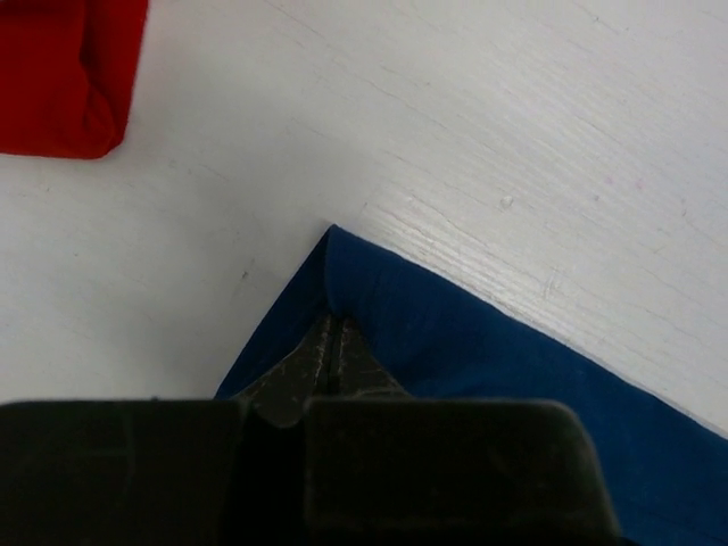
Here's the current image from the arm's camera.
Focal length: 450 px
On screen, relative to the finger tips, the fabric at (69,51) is higher.
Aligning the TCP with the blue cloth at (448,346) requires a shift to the right.
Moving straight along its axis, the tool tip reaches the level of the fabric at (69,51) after 0.04m.
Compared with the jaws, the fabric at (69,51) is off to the left.
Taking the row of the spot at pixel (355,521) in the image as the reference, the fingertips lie above it.
